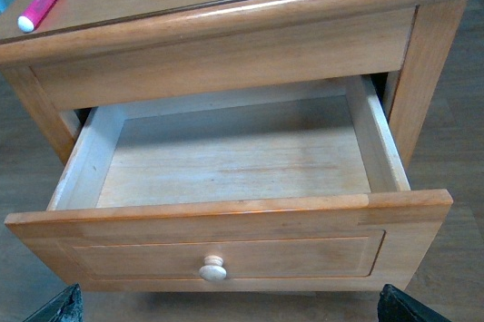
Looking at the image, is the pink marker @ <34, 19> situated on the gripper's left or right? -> Left, I think.
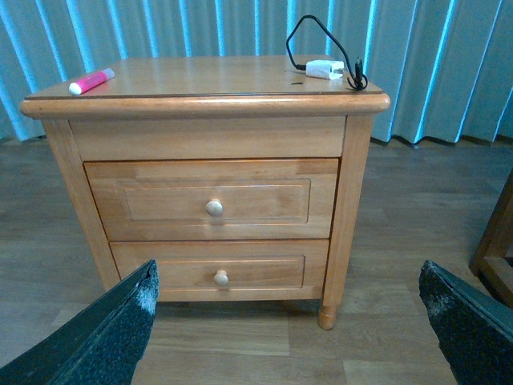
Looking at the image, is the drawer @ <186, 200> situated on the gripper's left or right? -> Left, I think.
